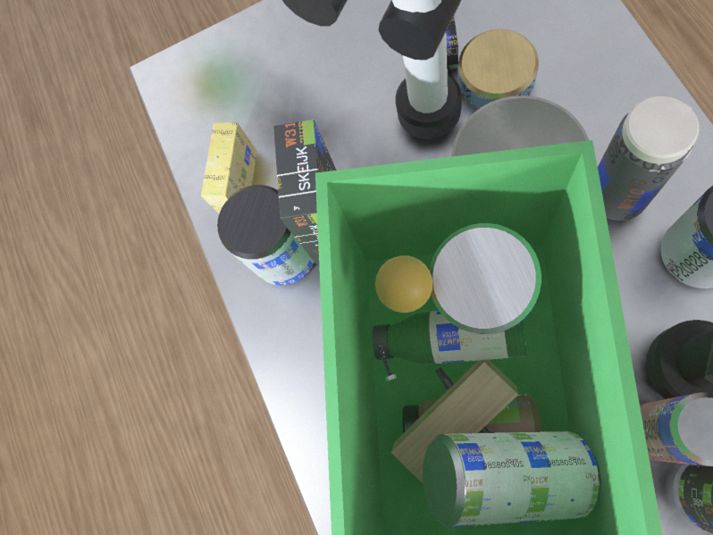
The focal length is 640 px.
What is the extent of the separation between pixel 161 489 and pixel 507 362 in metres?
0.968

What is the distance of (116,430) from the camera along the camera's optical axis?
1.377m

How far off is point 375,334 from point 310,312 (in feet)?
0.480

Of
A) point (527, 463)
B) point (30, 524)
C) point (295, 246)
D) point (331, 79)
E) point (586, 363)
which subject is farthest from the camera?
point (30, 524)

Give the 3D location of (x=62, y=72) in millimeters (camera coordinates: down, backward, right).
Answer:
(-506, -1650, -765)

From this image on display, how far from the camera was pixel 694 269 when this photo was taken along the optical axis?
1.908ft

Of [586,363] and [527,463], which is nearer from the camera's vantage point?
[527,463]

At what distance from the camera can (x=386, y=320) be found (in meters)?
0.658

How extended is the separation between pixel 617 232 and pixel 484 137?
0.170m

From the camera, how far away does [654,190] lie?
0.573 metres

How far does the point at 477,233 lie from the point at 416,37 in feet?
0.587

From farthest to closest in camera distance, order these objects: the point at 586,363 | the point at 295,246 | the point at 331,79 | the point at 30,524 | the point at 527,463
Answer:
the point at 30,524
the point at 331,79
the point at 295,246
the point at 586,363
the point at 527,463

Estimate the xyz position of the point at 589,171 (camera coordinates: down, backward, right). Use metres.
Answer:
(-0.067, -0.443, 0.162)

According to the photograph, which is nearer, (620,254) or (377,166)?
(377,166)

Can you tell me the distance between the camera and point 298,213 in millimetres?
530

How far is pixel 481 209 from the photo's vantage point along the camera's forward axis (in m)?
0.546

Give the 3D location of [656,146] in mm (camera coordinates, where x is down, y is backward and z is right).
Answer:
(-97, -510, 240)

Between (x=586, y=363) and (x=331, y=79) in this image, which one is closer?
(x=586, y=363)

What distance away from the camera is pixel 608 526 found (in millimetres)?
481

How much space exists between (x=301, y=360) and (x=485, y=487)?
0.267 m

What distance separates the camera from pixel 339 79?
0.744m

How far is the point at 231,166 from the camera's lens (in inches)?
26.00

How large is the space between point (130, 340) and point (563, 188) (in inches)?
45.60
